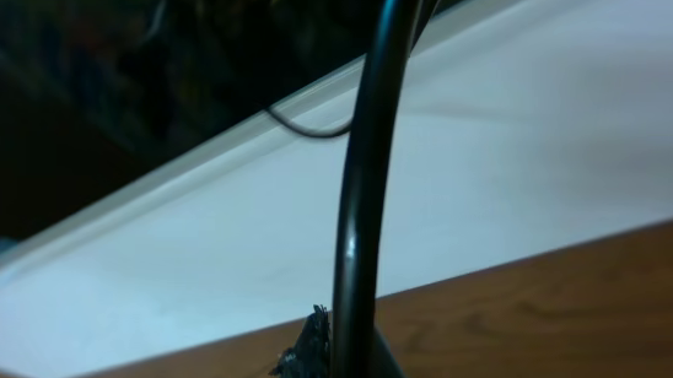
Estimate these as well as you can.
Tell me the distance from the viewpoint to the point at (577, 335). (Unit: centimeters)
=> 50 centimeters
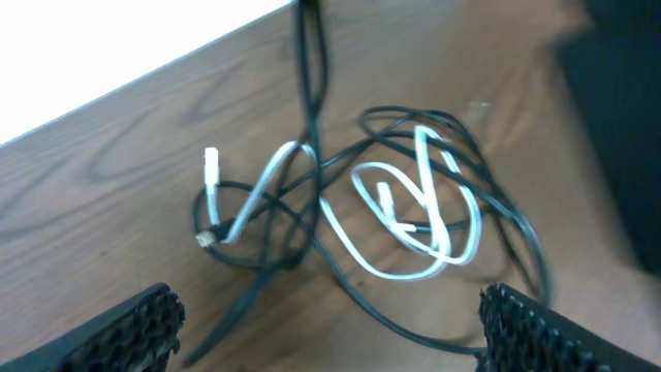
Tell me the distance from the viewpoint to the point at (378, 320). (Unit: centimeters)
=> 23 centimeters
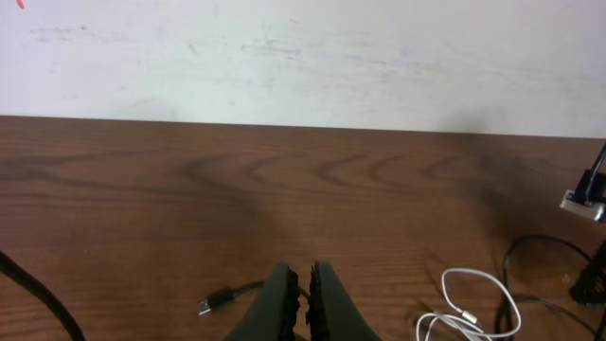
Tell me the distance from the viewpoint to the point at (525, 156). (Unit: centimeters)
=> 64 centimeters
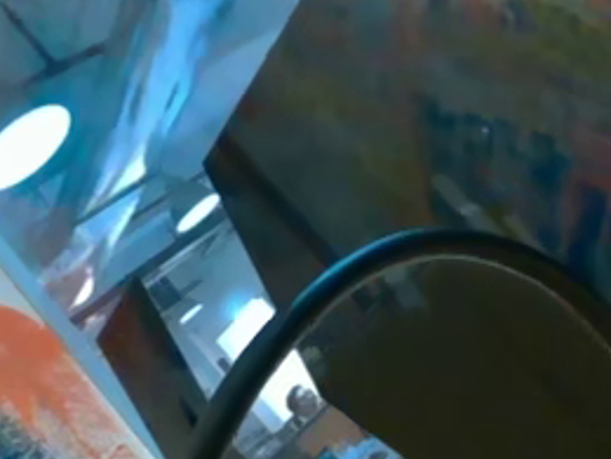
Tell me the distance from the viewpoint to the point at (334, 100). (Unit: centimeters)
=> 152 centimeters
